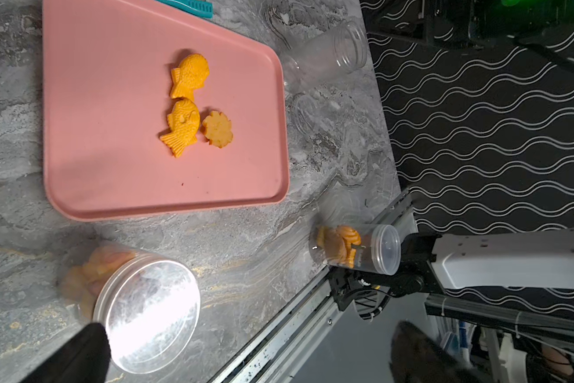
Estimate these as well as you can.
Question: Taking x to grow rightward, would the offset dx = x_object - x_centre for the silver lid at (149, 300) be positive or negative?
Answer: negative

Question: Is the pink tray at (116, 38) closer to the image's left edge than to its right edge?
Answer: yes

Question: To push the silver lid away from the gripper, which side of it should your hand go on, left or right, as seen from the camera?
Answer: right

